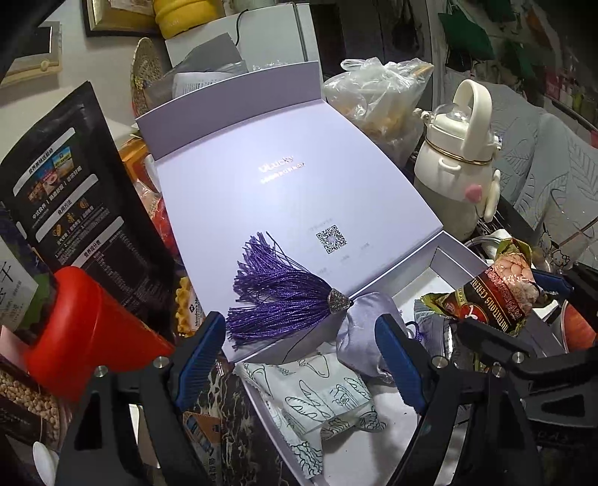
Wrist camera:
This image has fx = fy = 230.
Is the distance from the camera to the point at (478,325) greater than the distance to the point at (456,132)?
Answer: no
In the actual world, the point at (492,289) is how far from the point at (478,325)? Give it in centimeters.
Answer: around 2.8 centimeters
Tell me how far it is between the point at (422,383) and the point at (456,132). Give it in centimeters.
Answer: around 21.1 centimeters
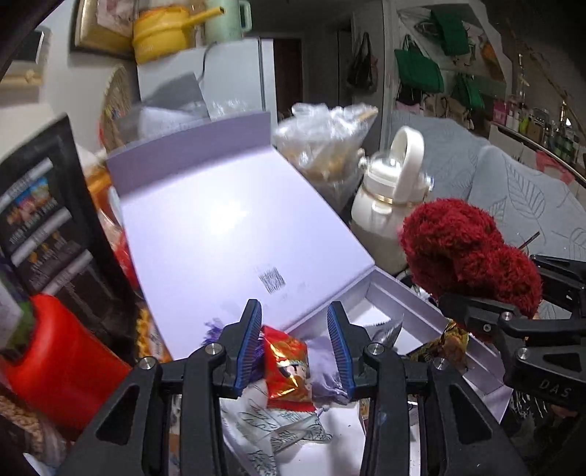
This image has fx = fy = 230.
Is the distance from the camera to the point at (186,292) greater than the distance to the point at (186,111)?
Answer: no
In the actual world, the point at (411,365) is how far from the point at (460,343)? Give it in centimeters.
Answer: around 14.6 centimeters
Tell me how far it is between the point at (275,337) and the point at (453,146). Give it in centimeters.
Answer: around 76.2 centimeters
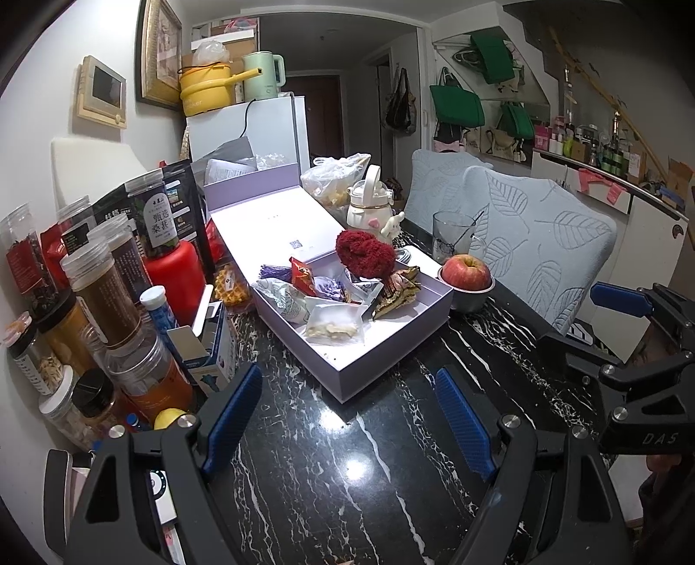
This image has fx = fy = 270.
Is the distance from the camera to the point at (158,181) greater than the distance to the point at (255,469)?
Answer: yes
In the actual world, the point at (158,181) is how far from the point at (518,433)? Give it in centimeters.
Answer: around 40.8 centimeters
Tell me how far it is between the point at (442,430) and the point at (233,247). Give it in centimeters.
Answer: around 42.7 centimeters
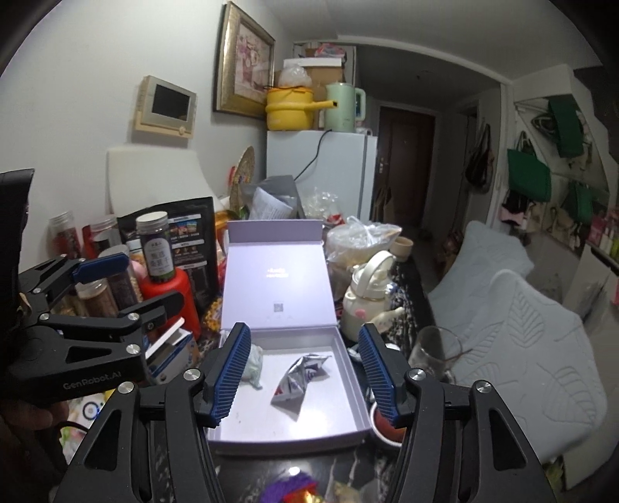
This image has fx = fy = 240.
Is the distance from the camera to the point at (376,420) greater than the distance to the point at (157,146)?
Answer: no
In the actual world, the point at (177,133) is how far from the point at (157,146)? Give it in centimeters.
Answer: around 7.5 centimeters
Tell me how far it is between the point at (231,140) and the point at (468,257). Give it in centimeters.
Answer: around 107.3 centimeters
